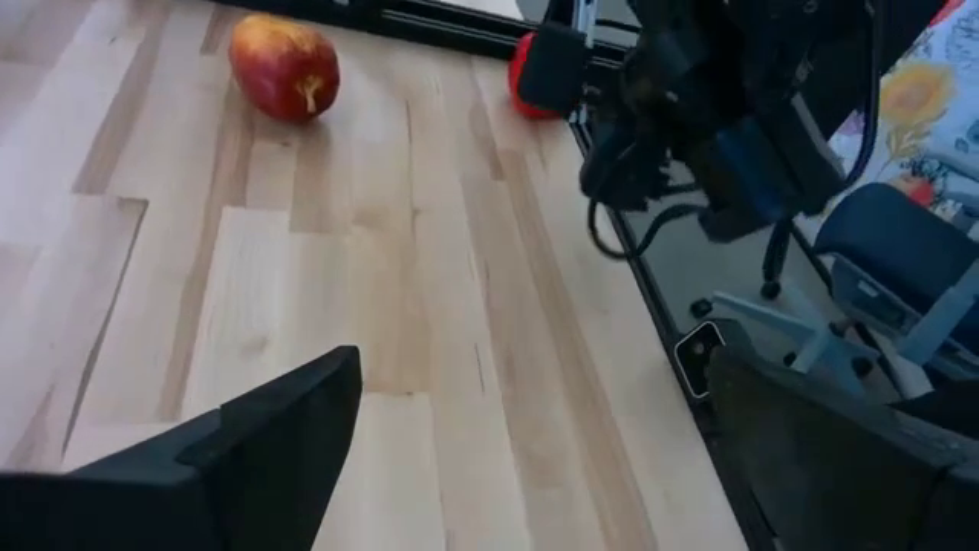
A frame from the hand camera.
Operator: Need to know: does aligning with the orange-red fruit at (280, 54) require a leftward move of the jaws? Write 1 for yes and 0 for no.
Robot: 1
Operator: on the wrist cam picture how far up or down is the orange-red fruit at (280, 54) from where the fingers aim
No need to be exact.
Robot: up by 3 in
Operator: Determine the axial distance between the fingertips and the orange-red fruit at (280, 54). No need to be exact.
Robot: 12 in
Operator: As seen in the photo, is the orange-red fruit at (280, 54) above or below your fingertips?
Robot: above
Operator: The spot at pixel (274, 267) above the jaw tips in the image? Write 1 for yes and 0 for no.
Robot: 1
